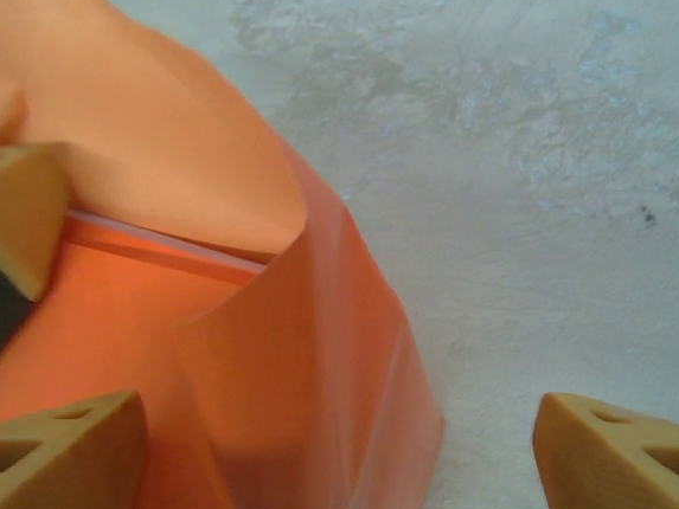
(1) Range to the spot at (536, 121) (millimeters)? No need to be exact.
Solution: ~276 millimeters
(2) Depth-wise, the spot at (580, 233) or the spot at (328, 83): which comes first?
Solution: the spot at (580, 233)
(3) the depth at the spot at (456, 6) (millimeters)? No need to be exact.
Solution: ~327 millimeters
(4) Estimate how far from the lens the spot at (15, 239) is. Report lengths in millimeters. No need to be exact.
Solution: ~113 millimeters
(5) Order the spot at (540, 63) and the spot at (649, 384) by distance to the camera: which is closest?
Solution: the spot at (649, 384)
